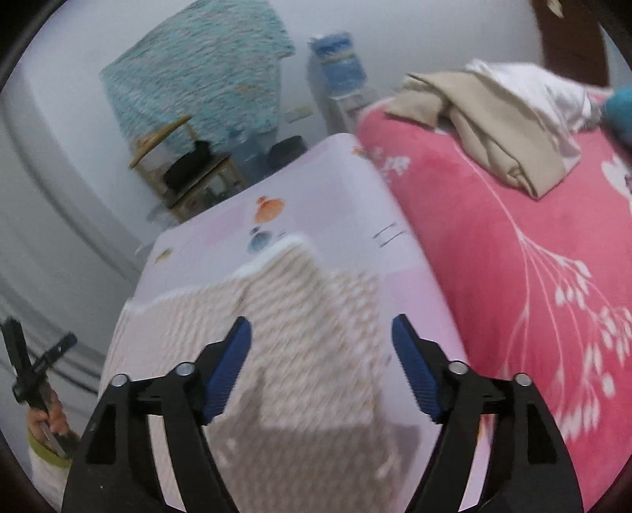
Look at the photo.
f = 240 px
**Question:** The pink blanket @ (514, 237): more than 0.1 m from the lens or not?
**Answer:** yes

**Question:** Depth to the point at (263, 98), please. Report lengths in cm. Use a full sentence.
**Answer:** Looking through the camera, the point at (263, 98) is about 128.4 cm away.

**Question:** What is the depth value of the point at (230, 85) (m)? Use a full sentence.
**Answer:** Along the camera's viewing axis, the point at (230, 85) is 1.174 m out.

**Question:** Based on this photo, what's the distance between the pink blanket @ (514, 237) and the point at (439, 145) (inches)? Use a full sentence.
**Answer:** The distance separating the pink blanket @ (514, 237) and the point at (439, 145) is roughly 6.8 in.

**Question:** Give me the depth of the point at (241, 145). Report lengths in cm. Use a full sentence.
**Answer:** The point at (241, 145) lies at roughly 134.8 cm from the camera.

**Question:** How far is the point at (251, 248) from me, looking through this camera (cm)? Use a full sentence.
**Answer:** Seen from the camera, the point at (251, 248) lies at a depth of 36.1 cm.

